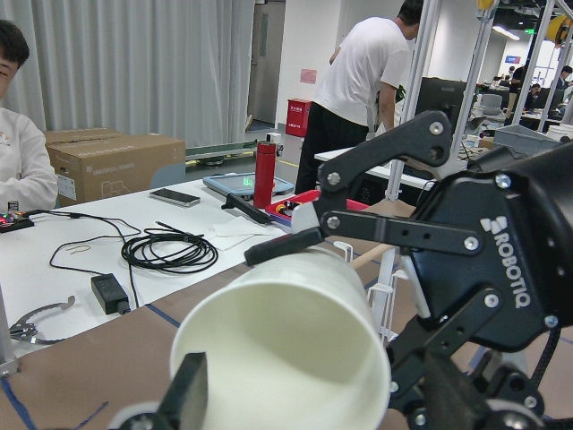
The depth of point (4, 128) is 1.36m.
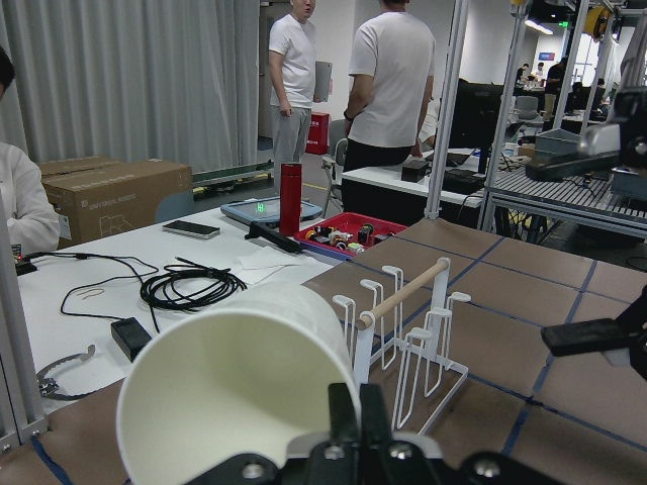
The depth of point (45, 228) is 1.38m.
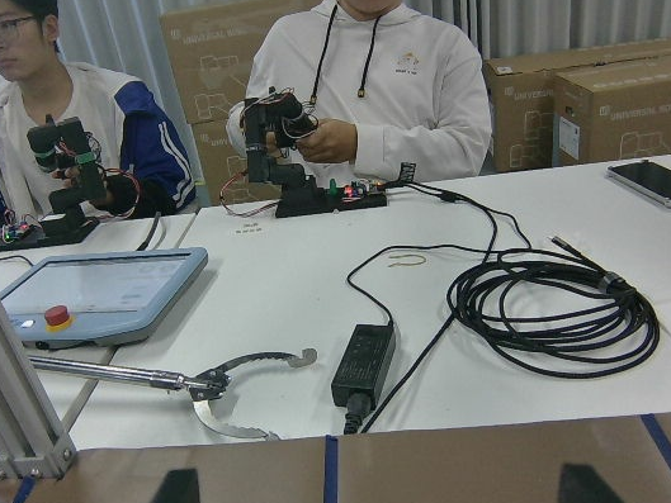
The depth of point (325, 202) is 1.05m.
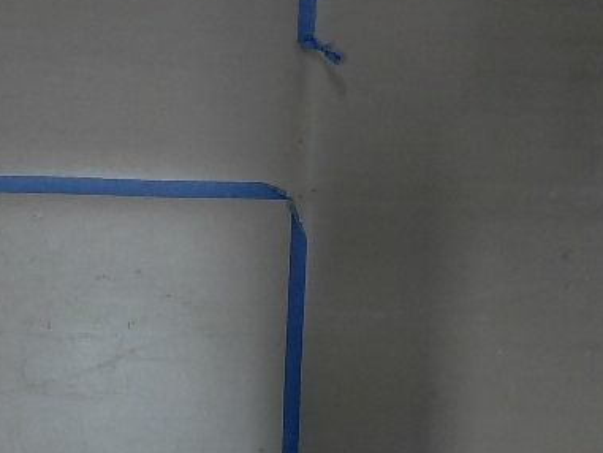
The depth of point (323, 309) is 0.45m.
